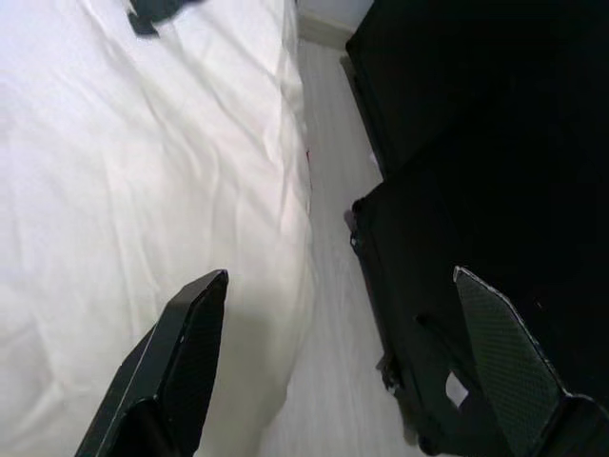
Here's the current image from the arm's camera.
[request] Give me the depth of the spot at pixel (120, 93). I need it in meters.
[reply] 0.222 meters
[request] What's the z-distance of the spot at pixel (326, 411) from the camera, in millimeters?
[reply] 654 millimeters
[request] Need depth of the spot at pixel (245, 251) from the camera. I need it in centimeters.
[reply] 22.3 centimeters
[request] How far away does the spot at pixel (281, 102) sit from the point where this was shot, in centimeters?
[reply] 29.5 centimeters
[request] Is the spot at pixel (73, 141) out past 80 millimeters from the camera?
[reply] yes
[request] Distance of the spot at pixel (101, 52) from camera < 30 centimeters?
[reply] yes
